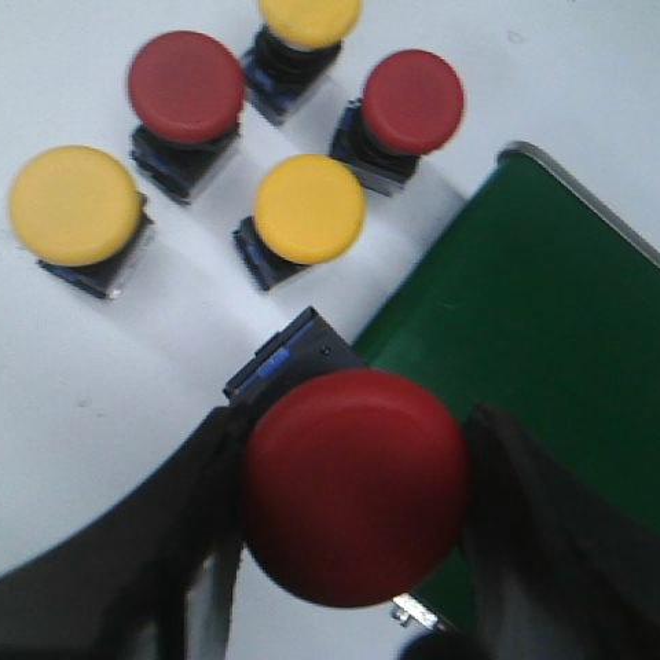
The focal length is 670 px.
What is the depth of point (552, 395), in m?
0.24
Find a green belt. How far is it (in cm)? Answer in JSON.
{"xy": [604, 414], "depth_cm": 24.7}
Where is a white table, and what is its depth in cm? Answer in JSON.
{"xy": [41, 414], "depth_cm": 26.8}
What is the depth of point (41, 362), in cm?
27.1
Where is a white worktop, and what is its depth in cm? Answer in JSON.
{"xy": [28, 387], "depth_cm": 26.8}
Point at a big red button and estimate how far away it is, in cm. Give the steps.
Location: (356, 484)
Endpoints: (355, 369), (355, 607)
Size in the image = 607 - 369 = 238 px
Physical size ≈ 3.8 cm
Distance from the camera = focal length × physical size / size in the image = 670 × 3.8 / 238 = 10.7 cm
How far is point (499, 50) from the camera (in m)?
0.34
